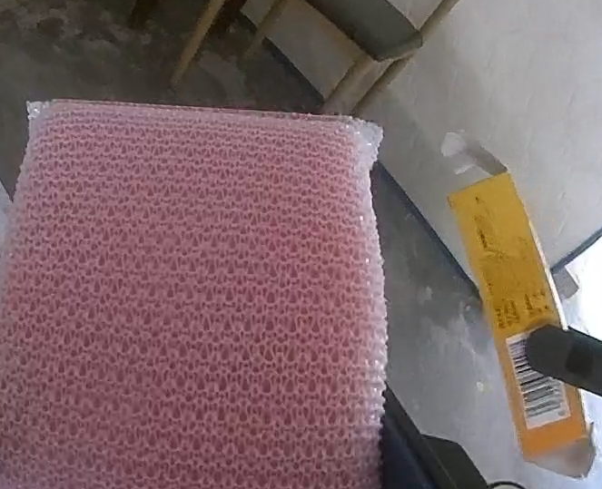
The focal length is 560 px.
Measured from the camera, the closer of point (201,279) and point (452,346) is point (201,279).
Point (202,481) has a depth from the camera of 9.1 centimetres.
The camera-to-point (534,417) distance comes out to 21.2 centimetres.
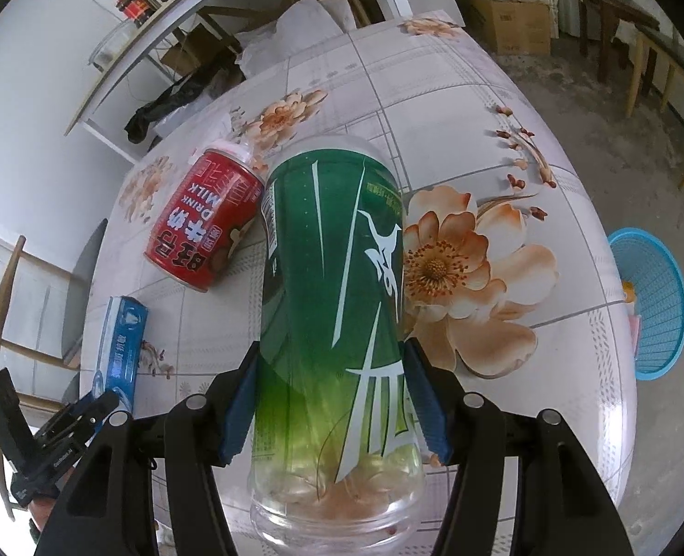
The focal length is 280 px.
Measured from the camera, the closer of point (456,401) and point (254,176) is point (456,401).
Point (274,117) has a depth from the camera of 27.4 centimetres.
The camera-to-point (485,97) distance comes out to 17.2 centimetres.
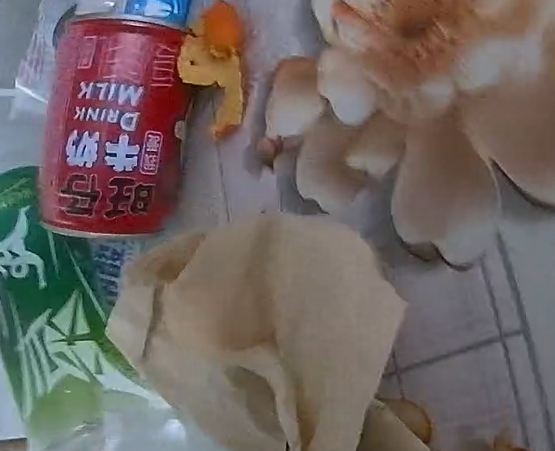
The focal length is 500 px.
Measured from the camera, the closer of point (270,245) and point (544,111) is point (544,111).
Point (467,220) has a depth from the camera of 9.2 centimetres.
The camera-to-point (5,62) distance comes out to 124.7 centimetres.
